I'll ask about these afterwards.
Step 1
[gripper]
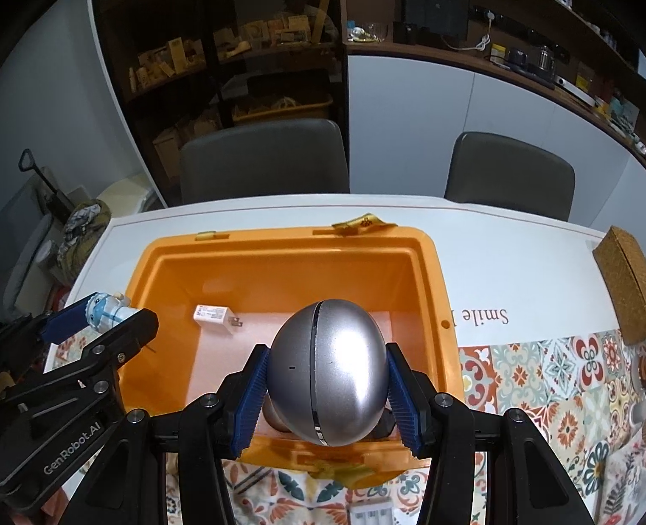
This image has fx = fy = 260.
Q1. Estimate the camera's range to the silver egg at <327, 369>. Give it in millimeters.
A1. It's 89 millimetres away.

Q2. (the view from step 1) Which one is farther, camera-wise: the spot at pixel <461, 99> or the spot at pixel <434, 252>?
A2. The spot at pixel <461, 99>, I'd say.

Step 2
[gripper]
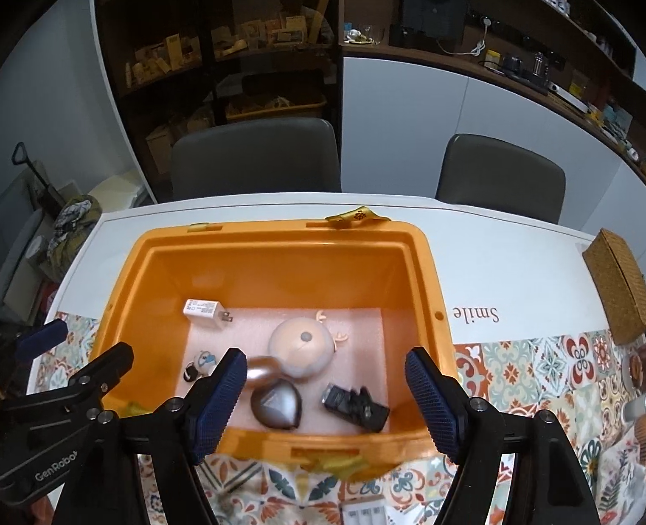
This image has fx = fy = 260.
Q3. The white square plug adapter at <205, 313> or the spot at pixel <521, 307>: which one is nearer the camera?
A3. The white square plug adapter at <205, 313> is nearer.

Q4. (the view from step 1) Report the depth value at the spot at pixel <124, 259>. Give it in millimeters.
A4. The spot at pixel <124, 259> sits about 446 millimetres away.

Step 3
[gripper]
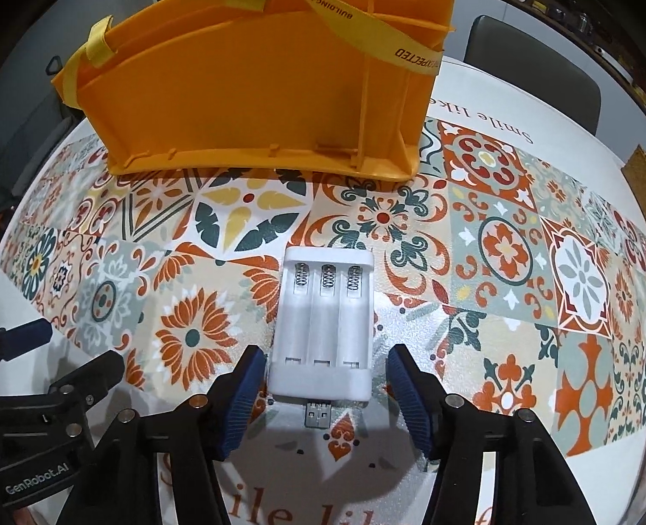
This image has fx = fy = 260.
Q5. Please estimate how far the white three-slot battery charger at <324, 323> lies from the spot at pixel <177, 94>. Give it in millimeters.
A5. My estimate is 174 millimetres.

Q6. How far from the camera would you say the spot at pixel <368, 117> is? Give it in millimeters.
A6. Somewhere near 133 millimetres.

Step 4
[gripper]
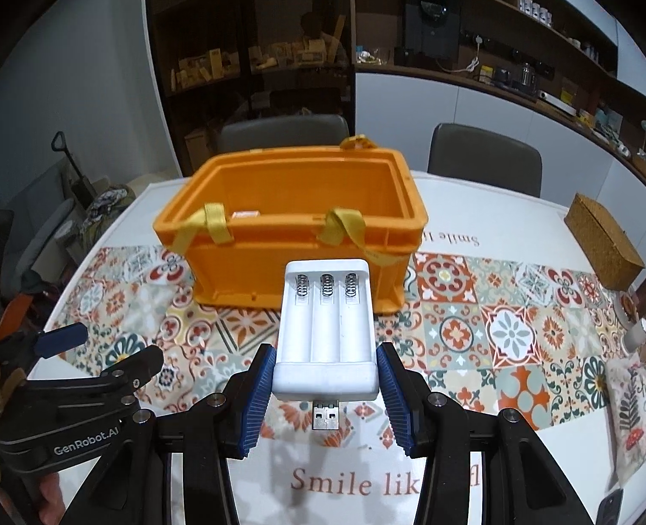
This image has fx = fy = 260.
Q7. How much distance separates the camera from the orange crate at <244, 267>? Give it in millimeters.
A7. About 295 millimetres.

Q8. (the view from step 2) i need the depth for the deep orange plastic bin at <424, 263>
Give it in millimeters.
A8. 207 millimetres or so.

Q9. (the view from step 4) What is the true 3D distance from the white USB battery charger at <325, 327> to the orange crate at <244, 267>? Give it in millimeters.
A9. Roughly 196 millimetres.

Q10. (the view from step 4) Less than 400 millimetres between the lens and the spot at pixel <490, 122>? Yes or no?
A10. No.

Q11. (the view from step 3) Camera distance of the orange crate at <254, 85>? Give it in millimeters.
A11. I'd say 125 millimetres.

